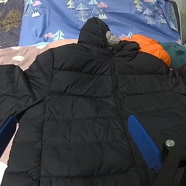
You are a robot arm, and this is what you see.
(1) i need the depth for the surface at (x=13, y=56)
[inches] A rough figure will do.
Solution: around 25 inches
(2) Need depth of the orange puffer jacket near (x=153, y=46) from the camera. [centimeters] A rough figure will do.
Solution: around 49 centimeters
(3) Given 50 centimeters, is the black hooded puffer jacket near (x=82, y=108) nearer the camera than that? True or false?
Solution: true
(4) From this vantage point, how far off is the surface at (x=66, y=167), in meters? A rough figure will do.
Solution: around 0.20 meters
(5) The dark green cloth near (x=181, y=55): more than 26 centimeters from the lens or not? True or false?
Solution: true
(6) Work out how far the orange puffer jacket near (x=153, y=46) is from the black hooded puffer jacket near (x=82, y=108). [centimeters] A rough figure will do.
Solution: around 39 centimeters
